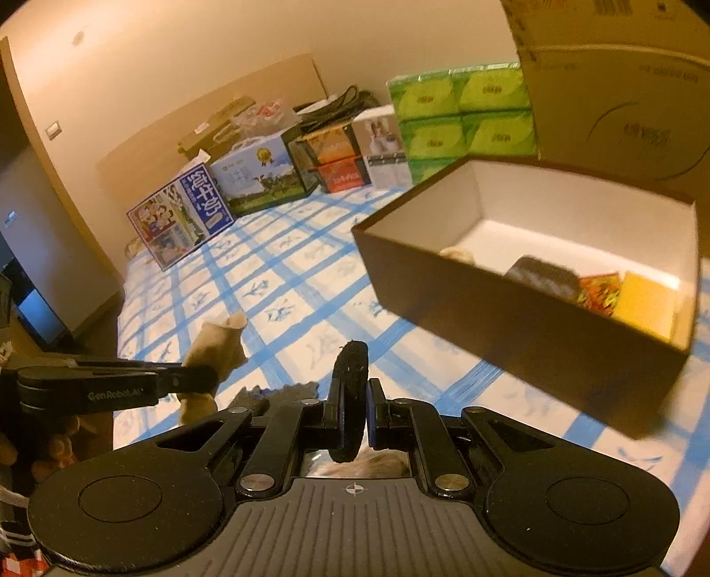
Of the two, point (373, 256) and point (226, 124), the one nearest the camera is point (373, 256).
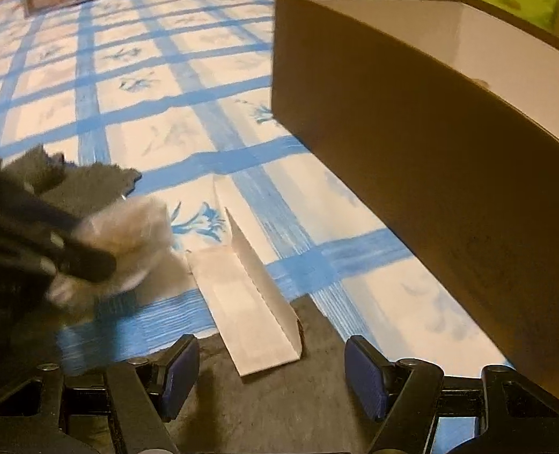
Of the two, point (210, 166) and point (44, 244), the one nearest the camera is point (44, 244).
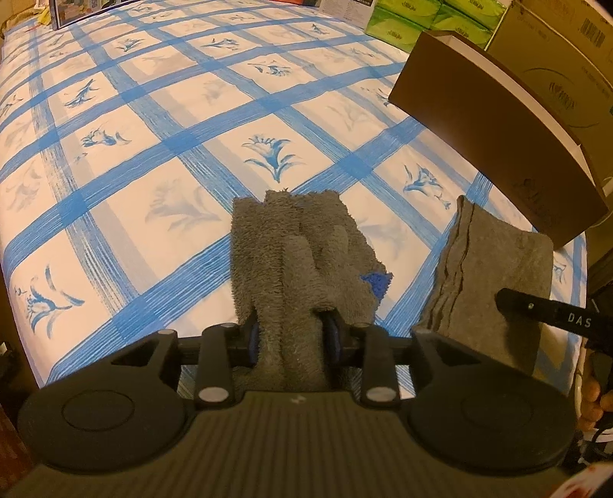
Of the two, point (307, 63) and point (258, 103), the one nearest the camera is point (258, 103).
